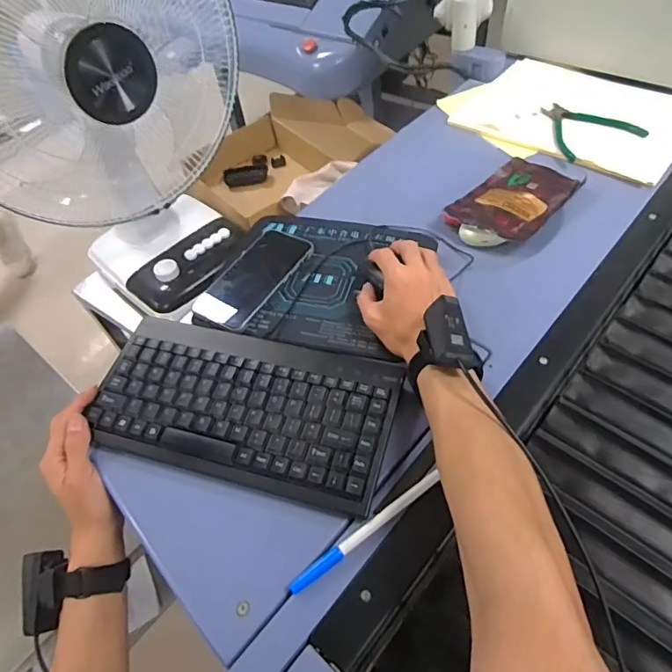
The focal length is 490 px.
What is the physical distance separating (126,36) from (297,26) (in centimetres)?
88.3

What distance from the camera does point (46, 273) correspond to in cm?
202.1

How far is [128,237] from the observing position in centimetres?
103.5

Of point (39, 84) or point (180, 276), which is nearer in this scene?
point (39, 84)

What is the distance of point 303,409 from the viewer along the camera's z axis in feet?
1.50

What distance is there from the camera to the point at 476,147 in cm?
72.5

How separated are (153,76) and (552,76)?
2.076 ft

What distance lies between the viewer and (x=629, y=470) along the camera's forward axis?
43.4 cm

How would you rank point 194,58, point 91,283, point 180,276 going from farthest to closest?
point 91,283 → point 180,276 → point 194,58

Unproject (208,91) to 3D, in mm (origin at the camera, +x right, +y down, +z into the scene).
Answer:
(-223, -427, 859)

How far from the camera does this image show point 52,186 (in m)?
0.81

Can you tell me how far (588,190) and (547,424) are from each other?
0.35 metres

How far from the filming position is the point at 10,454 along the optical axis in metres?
0.81

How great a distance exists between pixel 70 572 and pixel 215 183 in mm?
933

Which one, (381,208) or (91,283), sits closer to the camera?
(381,208)

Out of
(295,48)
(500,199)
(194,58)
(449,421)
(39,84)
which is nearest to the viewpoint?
(449,421)

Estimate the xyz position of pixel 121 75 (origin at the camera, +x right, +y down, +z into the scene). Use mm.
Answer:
(-300, -365, 690)

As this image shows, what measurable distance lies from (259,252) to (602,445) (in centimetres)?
43.3

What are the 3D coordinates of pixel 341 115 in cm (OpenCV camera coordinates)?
(1.6, -63.1, 141.3)

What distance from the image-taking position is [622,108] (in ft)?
2.45

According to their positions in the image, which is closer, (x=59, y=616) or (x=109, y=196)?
(x=59, y=616)

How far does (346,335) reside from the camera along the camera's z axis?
1.766ft

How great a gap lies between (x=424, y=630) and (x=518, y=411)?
20.8 cm
